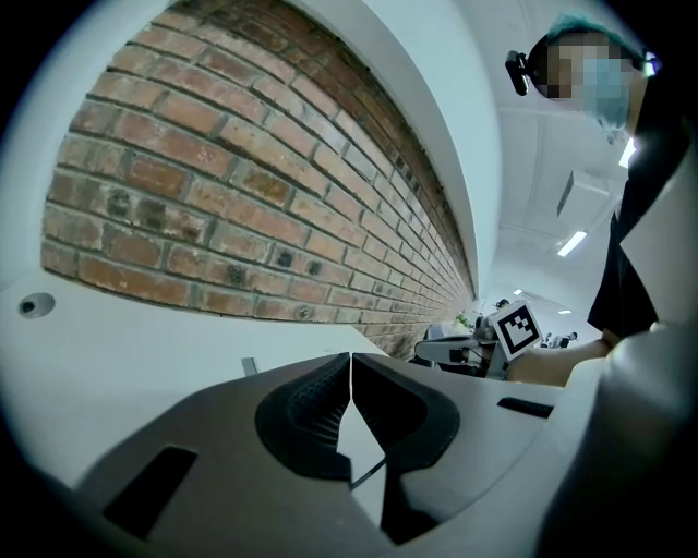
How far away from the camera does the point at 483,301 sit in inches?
165.71

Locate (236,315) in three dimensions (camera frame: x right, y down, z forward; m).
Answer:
(-0.236, 0.083, 0.300)

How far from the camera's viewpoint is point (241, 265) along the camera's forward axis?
0.28 meters

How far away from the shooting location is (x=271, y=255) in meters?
0.32

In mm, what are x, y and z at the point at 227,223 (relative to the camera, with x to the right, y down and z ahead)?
(-213, -90, 244)

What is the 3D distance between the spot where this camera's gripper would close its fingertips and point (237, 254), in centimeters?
28.5

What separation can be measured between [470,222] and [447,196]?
232mm

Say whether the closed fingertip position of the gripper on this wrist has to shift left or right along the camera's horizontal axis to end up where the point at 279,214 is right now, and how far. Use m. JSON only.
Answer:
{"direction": "left", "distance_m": 0.146}

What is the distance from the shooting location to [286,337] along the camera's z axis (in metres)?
0.33

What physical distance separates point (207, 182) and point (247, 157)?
0.262ft

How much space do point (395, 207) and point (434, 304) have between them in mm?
954

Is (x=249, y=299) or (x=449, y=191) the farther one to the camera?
(x=449, y=191)

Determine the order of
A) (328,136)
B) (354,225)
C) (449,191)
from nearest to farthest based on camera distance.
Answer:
(328,136) < (354,225) < (449,191)

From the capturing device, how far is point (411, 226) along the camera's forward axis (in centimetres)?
62.6

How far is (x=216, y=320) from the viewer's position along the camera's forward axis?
0.850 ft

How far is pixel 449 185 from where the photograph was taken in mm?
601

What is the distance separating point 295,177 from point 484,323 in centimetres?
43.7

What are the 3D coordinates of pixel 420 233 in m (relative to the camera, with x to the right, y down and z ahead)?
(0.314, -0.186, 0.690)

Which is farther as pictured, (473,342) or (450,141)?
(450,141)

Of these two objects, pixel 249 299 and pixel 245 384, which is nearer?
pixel 245 384

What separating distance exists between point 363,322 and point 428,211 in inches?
22.06

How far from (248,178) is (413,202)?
56.0cm

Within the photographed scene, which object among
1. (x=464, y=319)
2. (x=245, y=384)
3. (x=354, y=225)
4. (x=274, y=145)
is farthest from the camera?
(x=464, y=319)

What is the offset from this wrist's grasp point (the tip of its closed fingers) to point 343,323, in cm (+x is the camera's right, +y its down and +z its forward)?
(-3.0, 10.4, 42.2)

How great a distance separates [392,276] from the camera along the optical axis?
2.095ft

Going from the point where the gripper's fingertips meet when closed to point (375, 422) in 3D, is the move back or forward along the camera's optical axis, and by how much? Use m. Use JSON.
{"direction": "back", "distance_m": 0.031}

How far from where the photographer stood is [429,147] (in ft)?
1.49
